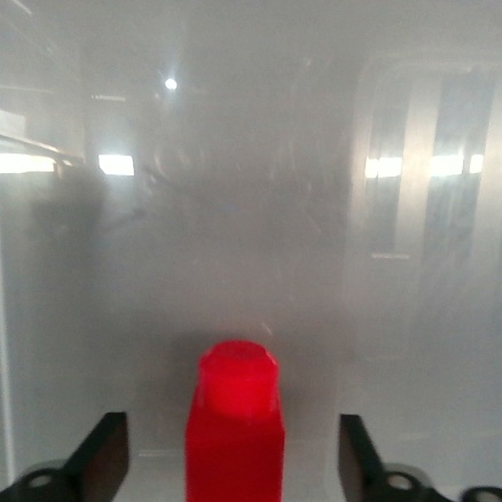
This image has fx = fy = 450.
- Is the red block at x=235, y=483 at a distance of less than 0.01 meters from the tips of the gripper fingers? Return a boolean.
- False
